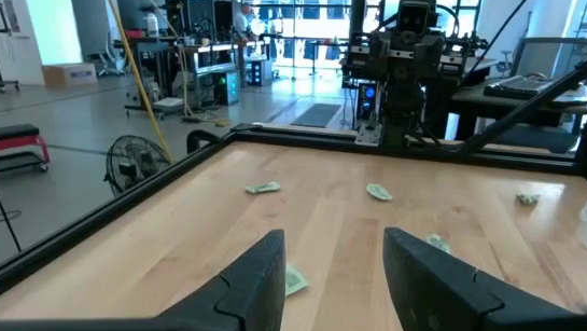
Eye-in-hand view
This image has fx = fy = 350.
What's the distance to the spot at 452,271 from the camera position? Tell me briefly.
7.3 centimeters or so.
the spot at 295,141 or the spot at 169,285 nearer to camera
Answer in a sentence.
It looks like the spot at 169,285 is nearer.
Of the spot at 131,19 and the spot at 490,102, which is a longer way from the camera? Answer in a sentence.
The spot at 131,19 is further away.
Not the pixel distance, the real one: how far is the spot at 452,271 from the spot at 169,285? Tell me briefly.
About 35.3 centimeters, straight-line.
how far away is the spot at 513,86 from the camera in this shot
Answer in a sentence.
It's about 107.9 centimeters away.
I want to know how far the spot at 126,293 is from the camera. Tell me briefly.
35.2 centimeters from the camera.
